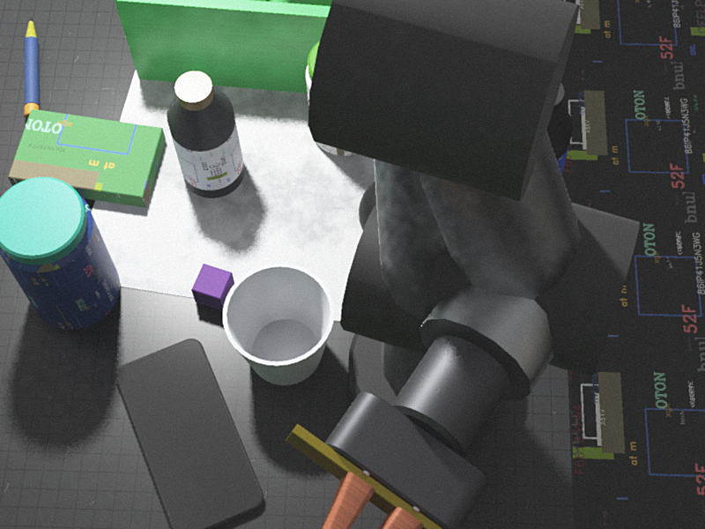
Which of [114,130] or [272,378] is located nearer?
[272,378]

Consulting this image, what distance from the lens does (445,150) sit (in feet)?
1.929

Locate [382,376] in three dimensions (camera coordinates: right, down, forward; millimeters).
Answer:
(25, 91, 1011)

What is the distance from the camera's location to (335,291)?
1.083 m

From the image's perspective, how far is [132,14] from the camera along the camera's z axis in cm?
109.2

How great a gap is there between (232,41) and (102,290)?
253mm

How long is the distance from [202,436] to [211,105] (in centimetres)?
27.2

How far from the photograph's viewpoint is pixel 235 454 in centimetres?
101.2

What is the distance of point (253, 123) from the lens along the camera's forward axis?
3.804ft

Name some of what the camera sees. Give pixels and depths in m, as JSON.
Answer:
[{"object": "bottle", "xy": [205, 137], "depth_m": 1.038}, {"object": "marker", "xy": [31, 70], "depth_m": 1.176}]

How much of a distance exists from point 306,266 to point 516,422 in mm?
228

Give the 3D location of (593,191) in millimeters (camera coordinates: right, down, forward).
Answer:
(424, -128, 2193)

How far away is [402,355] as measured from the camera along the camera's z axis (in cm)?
92.7

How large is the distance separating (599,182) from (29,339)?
1355mm

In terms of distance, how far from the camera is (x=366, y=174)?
1.133 m

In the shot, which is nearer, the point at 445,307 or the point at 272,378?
the point at 445,307

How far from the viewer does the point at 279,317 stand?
106.6cm

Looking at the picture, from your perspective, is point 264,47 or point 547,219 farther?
point 264,47
